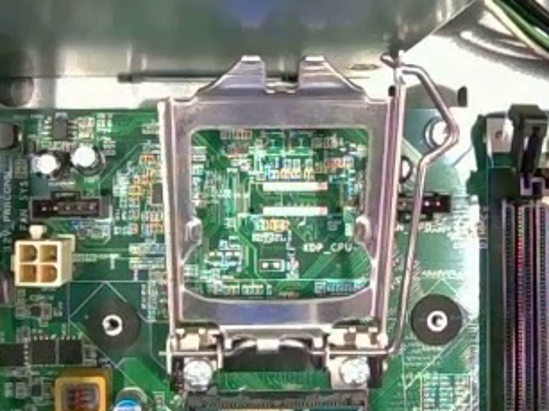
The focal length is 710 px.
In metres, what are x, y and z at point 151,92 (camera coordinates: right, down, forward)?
(-0.030, -0.027, 0.167)

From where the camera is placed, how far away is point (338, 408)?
16.2 centimetres

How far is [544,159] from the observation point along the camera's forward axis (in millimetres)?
159

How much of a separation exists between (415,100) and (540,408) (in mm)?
77

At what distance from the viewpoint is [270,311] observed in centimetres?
16.0

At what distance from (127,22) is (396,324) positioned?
9.2 centimetres

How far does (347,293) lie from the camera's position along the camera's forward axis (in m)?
0.163

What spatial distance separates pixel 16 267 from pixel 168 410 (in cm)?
4.8

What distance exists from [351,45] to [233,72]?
0.024m

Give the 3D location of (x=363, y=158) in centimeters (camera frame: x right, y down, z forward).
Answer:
(2.1, -1.1, 16.6)

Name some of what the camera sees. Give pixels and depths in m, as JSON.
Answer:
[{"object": "socket", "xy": [295, 402], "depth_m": 0.161}]

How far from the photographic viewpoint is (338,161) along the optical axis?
166 mm

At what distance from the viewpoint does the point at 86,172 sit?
159mm

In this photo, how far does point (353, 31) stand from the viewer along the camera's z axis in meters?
0.127

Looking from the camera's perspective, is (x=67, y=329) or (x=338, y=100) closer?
(x=338, y=100)

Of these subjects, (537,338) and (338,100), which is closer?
(338,100)

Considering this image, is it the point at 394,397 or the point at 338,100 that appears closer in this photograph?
the point at 338,100

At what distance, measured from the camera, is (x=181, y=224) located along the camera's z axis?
152mm
